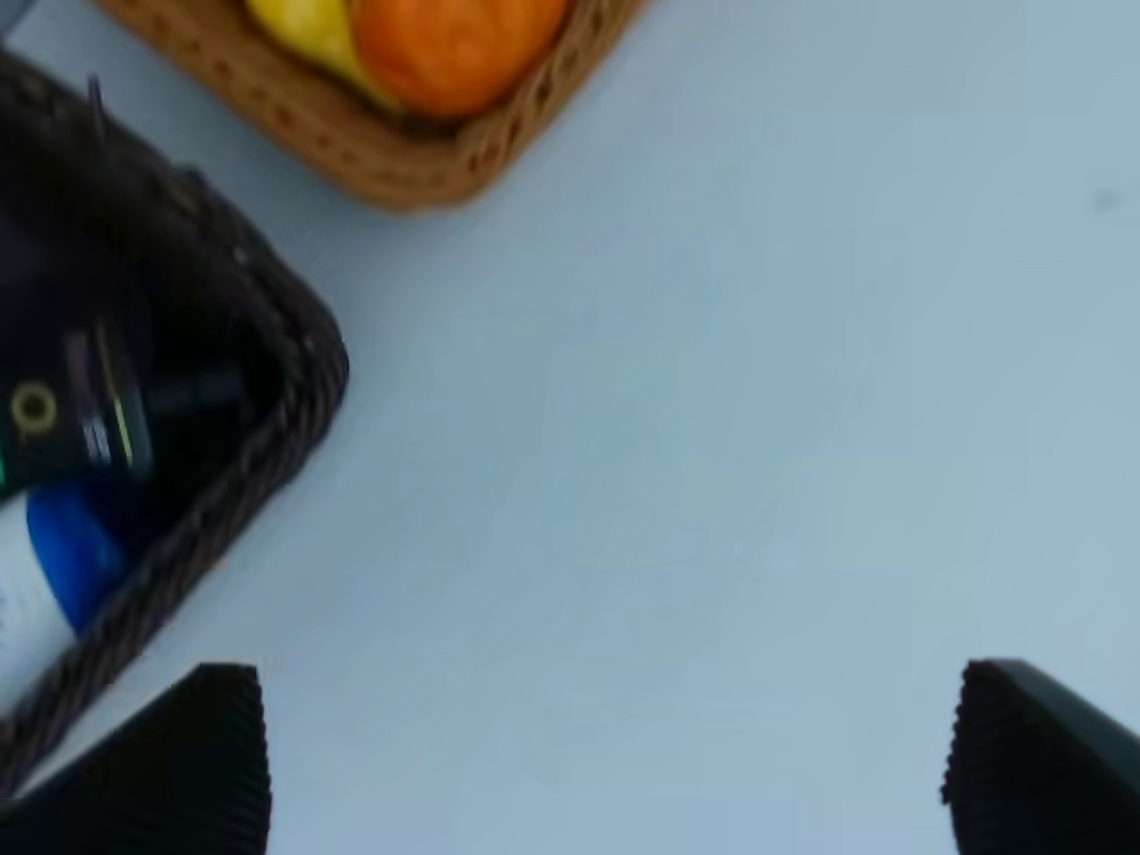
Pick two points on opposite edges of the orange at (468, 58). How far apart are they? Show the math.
Real size ≈ 5.1 cm
Endpoints: (360, 58), (537, 58)
Apparent size = 537 - 360 = 177 px
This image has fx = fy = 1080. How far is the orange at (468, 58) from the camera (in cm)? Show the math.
Distance from the camera = focal length * real size / apparent size = 1080 * 5.1 / 177 = 31.1 cm
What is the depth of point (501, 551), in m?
0.38
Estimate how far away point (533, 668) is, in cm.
38.2
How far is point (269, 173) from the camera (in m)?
0.39
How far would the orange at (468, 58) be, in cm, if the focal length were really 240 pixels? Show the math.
Distance from the camera = focal length * real size / apparent size = 240 * 5.1 / 177 = 6.9 cm
